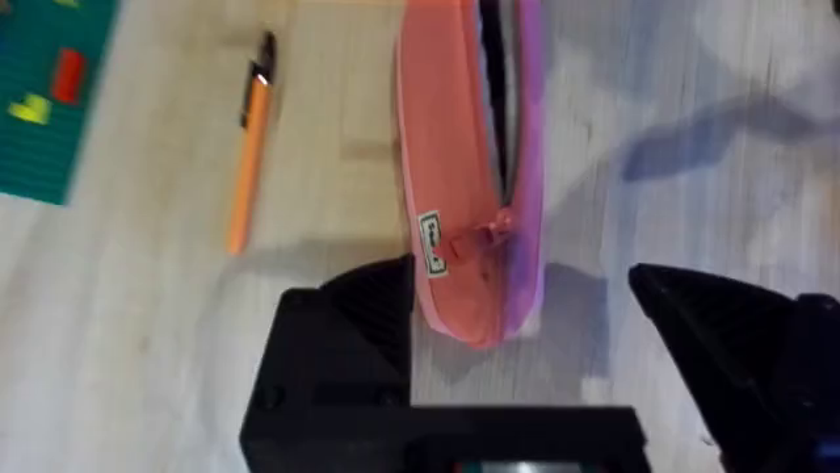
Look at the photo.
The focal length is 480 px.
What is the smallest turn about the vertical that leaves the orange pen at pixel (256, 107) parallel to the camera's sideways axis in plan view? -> 82 degrees.
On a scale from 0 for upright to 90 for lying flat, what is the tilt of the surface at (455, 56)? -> 33 degrees.
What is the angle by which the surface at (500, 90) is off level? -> 8 degrees.
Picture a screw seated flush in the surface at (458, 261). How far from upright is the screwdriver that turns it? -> 67 degrees.
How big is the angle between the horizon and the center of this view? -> 84 degrees.
